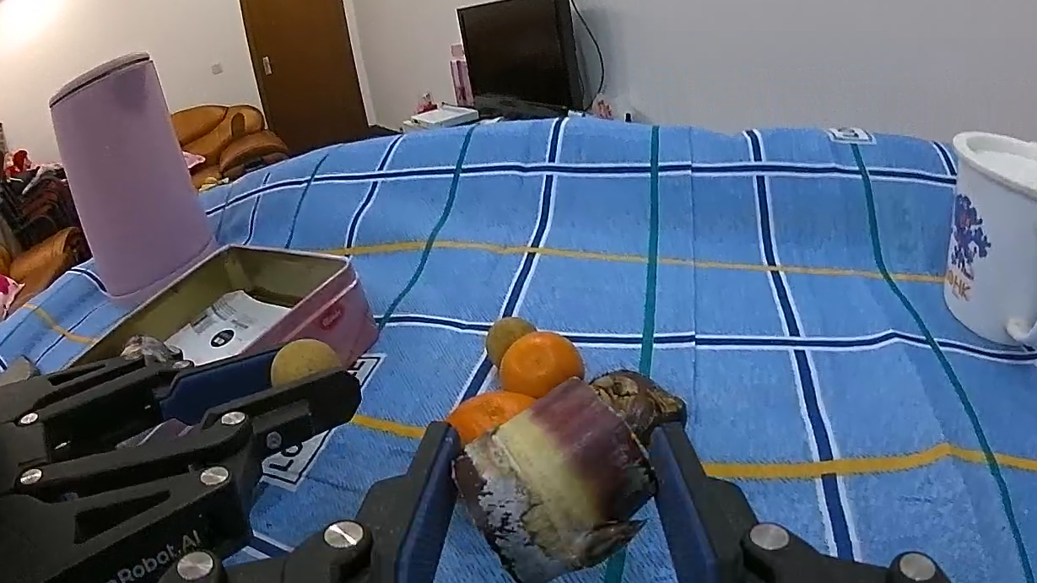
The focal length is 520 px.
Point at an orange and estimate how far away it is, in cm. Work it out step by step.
Location: (538, 362)
Endpoints: (500, 380), (575, 347)
Size in the image = √((575 - 500)² + (380 - 347)²) = 82 px
Real size ≈ 3.3 cm
Depth = focal length × real size / size in the image = 520 × 3.3 / 82 = 20.9 cm
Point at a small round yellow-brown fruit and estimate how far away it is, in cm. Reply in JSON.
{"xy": [299, 358], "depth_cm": 15.4}
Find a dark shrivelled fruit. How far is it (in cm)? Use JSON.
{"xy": [553, 488], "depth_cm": 9.6}
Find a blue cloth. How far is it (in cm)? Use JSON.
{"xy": [820, 389], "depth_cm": 20.3}
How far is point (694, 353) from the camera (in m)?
0.239
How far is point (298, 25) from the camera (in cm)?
344.0
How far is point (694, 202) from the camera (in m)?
0.336
